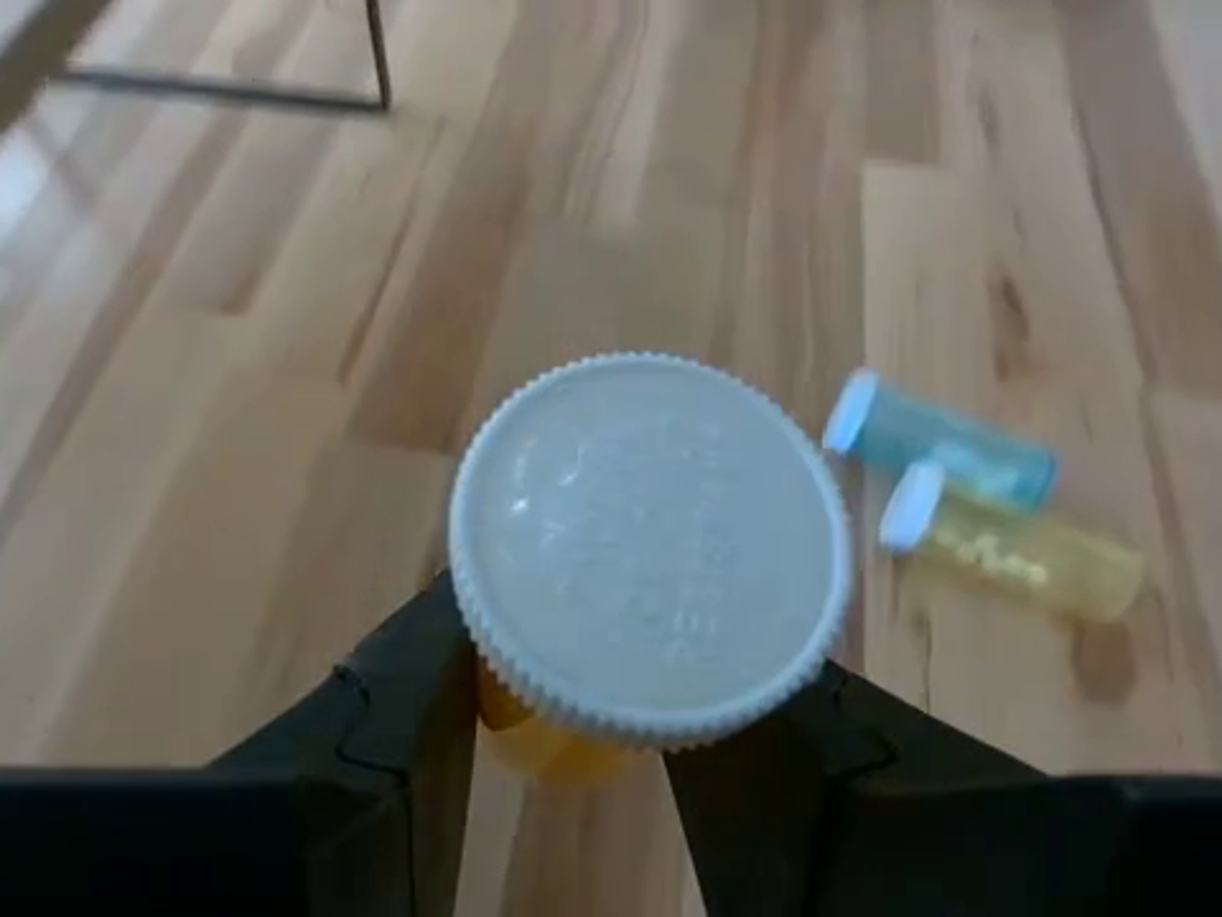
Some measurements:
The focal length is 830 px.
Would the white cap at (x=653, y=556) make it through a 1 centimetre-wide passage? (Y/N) N
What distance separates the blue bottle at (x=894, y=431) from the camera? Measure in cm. 25.1 centimetres
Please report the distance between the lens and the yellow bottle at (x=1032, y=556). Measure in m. 0.241 metres
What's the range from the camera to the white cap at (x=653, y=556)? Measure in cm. 6.5 centimetres
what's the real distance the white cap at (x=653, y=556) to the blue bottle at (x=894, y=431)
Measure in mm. 216 millimetres
